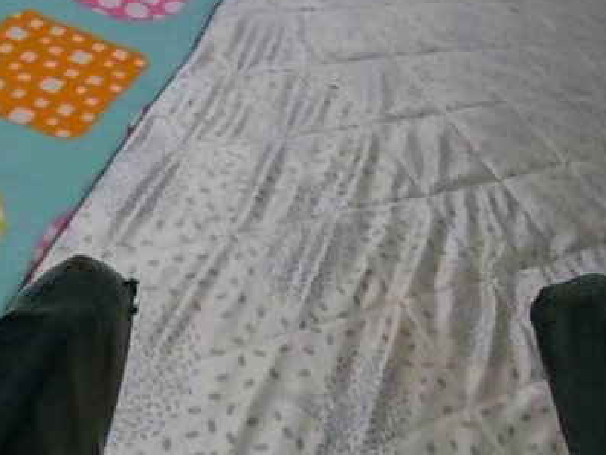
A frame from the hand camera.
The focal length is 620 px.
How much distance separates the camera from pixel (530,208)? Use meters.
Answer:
0.608
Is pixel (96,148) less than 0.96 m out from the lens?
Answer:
Yes
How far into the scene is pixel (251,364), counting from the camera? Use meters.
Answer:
0.421
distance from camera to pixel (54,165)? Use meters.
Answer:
0.483
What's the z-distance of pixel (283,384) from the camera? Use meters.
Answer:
0.419
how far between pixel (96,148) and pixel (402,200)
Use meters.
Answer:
0.265
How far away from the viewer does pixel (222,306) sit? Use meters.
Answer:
0.444
